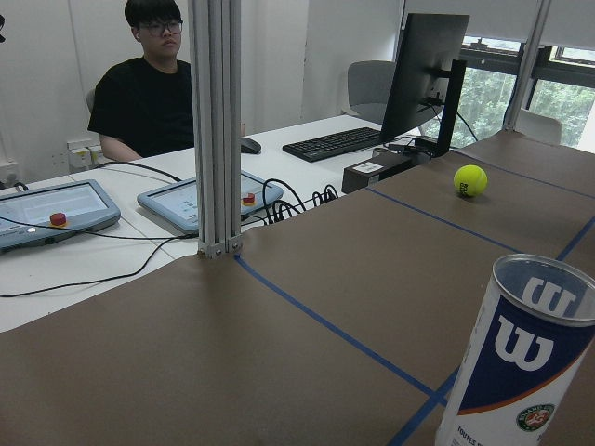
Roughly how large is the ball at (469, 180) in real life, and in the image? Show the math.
True size ≈ 6.9 cm
Edge pixels: (454, 180), (487, 180)
Size in pixels = 487 - 454 = 33 px
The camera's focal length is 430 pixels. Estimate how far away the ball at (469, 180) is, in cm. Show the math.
Depth = focal length × true size / size in pixels = 430 × 6.9 / 33 = 89.9 cm
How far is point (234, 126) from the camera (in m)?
0.607
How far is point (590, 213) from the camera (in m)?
0.917
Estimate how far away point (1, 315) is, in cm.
68.3
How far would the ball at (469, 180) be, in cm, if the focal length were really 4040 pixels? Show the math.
Depth = focal length × true size / size in pixels = 4040 × 6.9 / 33 = 844.7 cm
